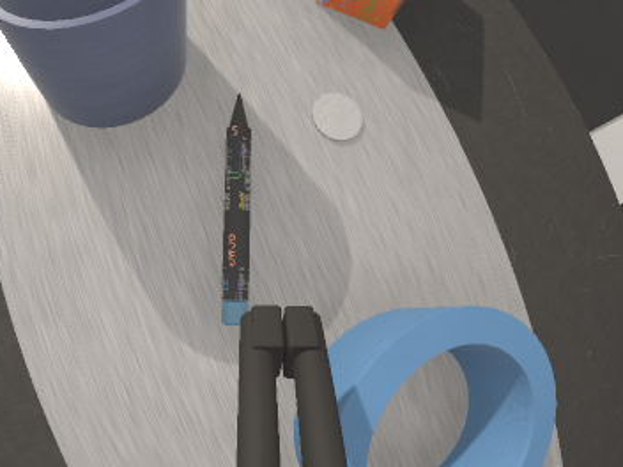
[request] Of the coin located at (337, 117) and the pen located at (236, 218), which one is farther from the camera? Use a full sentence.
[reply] When the pen located at (236, 218) and the coin located at (337, 117) are compared by camera distance, the farther is the coin.
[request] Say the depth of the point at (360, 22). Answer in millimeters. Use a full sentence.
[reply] Relative to the camera, the point at (360, 22) sits at a depth of 213 mm.
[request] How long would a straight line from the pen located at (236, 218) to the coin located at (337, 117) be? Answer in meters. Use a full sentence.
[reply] The real-world distance between the pen located at (236, 218) and the coin located at (337, 117) is approximately 0.071 m.
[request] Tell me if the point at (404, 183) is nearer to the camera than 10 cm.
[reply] No
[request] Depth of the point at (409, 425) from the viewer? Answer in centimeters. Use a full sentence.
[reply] From the lens, the point at (409, 425) is about 18.3 cm away.
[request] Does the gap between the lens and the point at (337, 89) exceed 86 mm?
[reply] Yes
